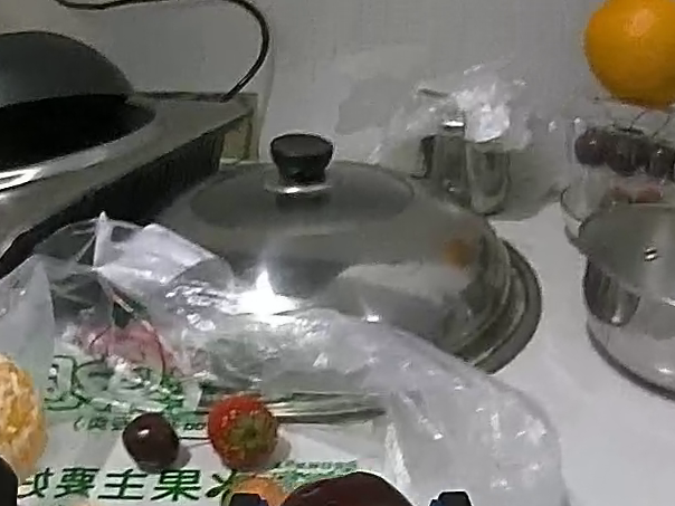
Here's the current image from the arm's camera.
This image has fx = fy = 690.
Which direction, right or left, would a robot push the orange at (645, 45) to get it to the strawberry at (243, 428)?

left

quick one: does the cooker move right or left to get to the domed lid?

right

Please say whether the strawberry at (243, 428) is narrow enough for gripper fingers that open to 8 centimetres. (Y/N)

Y.

